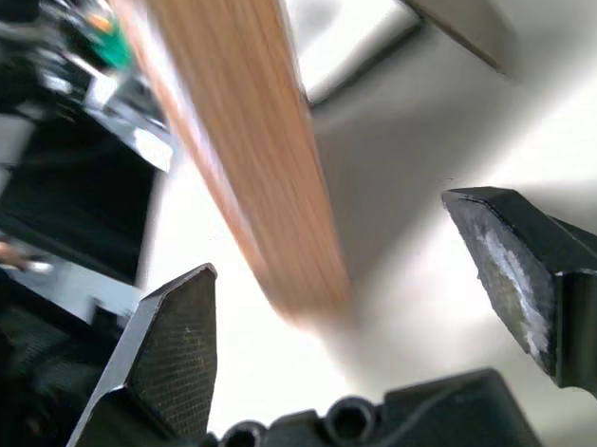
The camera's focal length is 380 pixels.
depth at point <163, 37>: 75 millimeters.
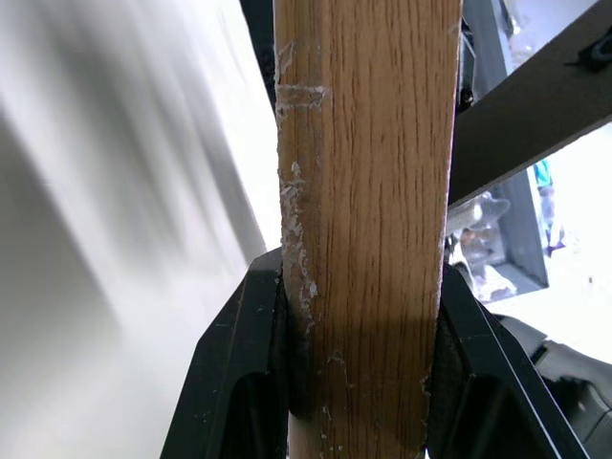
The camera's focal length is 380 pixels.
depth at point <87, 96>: 150 millimeters.
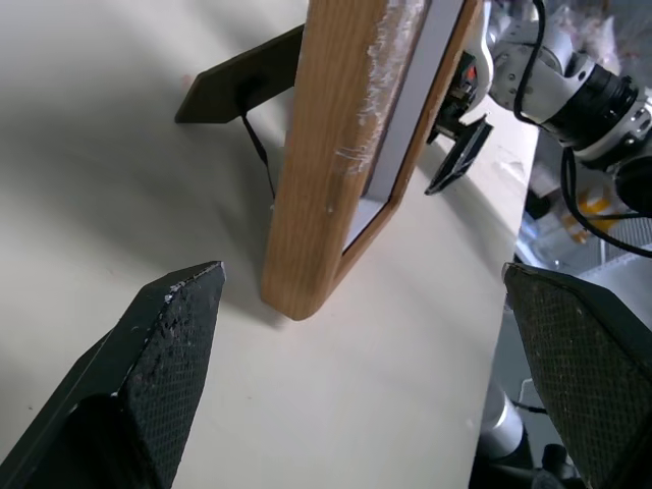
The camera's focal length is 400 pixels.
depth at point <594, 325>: 69 millimeters.
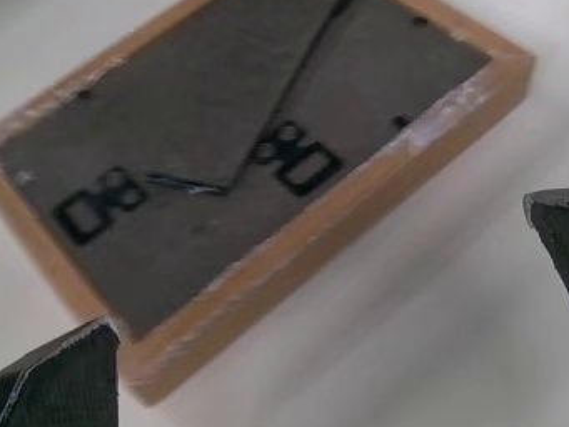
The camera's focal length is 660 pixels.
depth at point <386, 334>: 188 millimeters.
